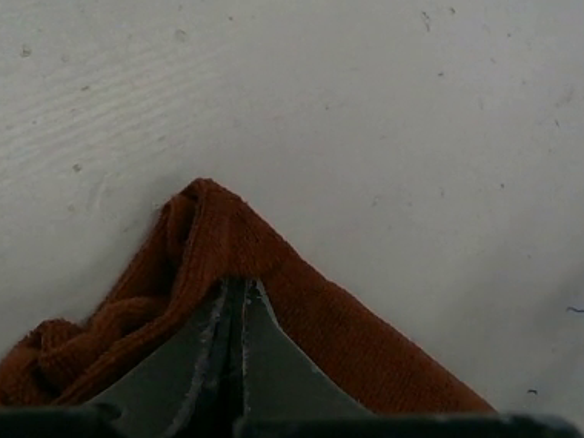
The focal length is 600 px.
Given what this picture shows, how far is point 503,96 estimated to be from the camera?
0.233 meters

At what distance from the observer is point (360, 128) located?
0.639 ft

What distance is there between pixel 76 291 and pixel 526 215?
16.9cm

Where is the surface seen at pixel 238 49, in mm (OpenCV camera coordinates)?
(-16, -50, 174)

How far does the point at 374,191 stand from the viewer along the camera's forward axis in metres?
0.195

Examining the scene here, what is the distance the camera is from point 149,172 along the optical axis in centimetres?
15.7

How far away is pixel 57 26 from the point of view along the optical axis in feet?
0.482

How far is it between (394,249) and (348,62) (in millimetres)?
63

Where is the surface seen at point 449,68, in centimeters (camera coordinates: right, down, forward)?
(5.8, -5.5, 21.9)

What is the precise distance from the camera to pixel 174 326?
133 mm

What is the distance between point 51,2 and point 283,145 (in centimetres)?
7.4

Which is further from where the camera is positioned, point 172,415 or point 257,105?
point 257,105

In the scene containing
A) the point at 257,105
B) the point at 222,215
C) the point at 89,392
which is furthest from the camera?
the point at 257,105

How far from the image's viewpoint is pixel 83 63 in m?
0.150

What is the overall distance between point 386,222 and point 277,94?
55 millimetres

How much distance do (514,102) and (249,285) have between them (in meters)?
0.151

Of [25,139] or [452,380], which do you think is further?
[452,380]

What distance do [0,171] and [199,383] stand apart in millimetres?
84

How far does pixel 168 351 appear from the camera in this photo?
98 mm

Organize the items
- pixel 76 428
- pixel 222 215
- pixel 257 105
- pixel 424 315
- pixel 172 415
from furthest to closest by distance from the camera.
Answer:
pixel 424 315 > pixel 257 105 > pixel 222 215 > pixel 172 415 > pixel 76 428

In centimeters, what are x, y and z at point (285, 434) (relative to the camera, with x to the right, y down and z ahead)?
(0.0, 1.2, 3.3)

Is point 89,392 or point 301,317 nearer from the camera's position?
point 89,392

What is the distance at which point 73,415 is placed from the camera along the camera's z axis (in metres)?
0.034
